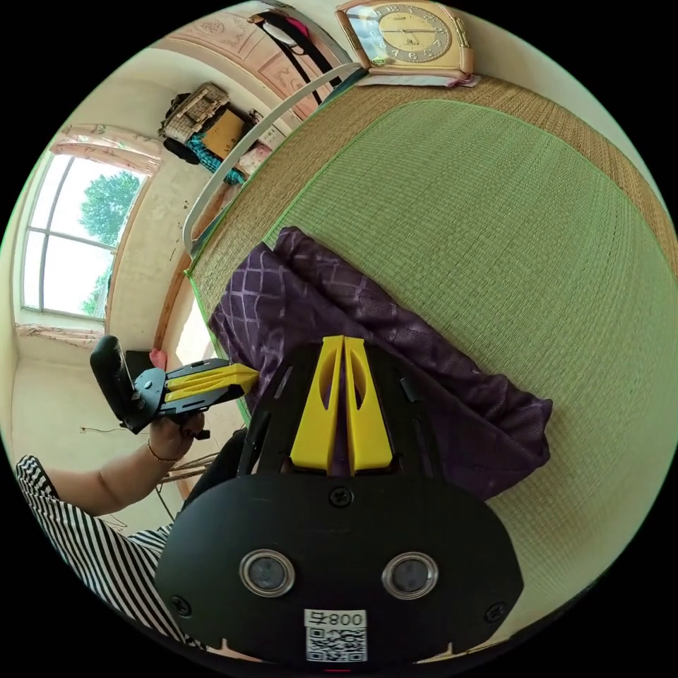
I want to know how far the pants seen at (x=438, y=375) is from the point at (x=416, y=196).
17.9 cm
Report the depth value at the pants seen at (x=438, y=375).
13.0 cm
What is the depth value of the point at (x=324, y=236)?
21.2 cm
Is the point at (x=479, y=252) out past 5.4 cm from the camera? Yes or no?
Yes
